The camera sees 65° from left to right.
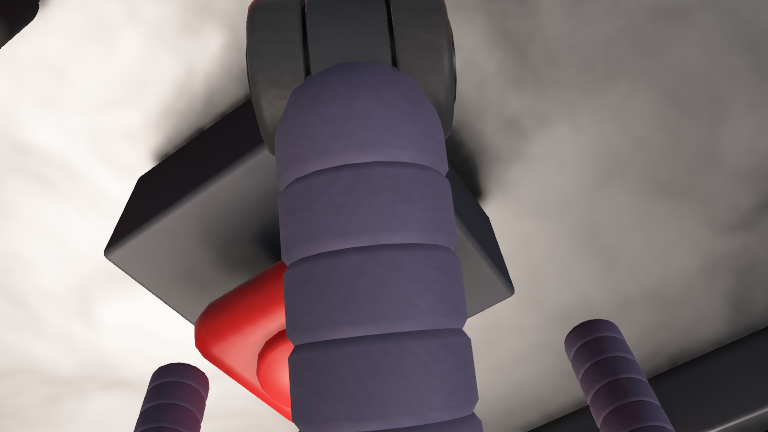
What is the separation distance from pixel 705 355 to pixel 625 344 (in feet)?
0.489

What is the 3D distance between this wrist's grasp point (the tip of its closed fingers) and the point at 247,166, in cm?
3.9

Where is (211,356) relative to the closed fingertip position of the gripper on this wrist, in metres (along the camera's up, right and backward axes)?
(-0.021, -0.037, -0.004)

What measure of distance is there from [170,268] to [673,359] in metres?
0.214

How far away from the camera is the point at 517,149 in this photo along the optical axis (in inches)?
7.66

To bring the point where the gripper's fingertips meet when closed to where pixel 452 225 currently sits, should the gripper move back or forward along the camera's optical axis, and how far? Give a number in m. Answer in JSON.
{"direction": "back", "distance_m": 0.087}

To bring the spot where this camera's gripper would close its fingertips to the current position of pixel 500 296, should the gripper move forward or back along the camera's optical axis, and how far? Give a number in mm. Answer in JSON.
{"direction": "forward", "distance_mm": 40}

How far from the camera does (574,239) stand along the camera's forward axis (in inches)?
8.60

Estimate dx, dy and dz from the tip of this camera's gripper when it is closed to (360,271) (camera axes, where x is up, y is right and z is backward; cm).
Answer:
(0.7, 0.0, 9.2)

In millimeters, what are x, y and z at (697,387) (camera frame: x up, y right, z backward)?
(-72, 131, -254)

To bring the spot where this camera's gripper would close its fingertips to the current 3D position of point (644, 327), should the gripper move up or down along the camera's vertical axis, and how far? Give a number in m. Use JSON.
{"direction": "down", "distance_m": 0.035}

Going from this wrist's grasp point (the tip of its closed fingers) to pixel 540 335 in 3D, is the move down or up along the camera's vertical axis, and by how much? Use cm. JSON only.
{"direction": "down", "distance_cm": 3.8}

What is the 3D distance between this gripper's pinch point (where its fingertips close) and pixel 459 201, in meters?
0.045

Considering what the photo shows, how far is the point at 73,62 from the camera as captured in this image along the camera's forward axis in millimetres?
168

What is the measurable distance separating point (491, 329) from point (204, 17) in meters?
0.156

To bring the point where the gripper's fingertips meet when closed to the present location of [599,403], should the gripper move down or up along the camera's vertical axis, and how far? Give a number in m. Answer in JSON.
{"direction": "down", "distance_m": 0.030}

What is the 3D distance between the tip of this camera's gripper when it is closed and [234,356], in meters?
0.038

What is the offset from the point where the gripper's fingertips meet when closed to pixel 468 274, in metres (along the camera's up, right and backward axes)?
(-0.005, 0.025, -0.034)

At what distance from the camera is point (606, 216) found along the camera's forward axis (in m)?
0.213

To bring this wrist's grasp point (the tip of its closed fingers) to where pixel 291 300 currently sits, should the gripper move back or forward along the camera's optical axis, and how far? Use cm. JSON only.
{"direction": "back", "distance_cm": 8.9}
